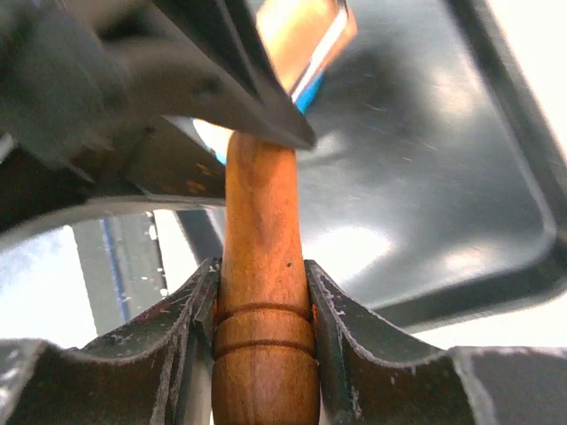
How much distance lies between point (518,132) and point (435,116), point to point? Answer in millimetres. Return JSON.
Answer: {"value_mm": 43}
How much distance lies between point (213,168) and point (503,313), point to point? Answer in millimetres. Return JSON.
Answer: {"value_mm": 188}
How much distance lies between point (194,23) and point (380,133), point to point? Answer in millimetres. Return JSON.
Answer: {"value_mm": 153}
From this vantage point, how far off is point (503,313)? Answer in millimetres. Return JSON.
Answer: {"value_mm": 226}
When you look at this photo, can you tell me which of the two, point (213,168) or point (194,23), is positioned farther away from the camera that took it? Return JSON.
Answer: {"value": "point (213,168)"}
Estimate how far from the lens point (380,133) is. Answer in millimetres. Return JSON.
Answer: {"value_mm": 236}
Compute the depth of point (435,116) in camera coordinates. Answer in millimetres. Return JSON.
Answer: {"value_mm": 220}
Report the depth value at point (521,198). Answer in millimetres. Return JSON.
Answer: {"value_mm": 210}
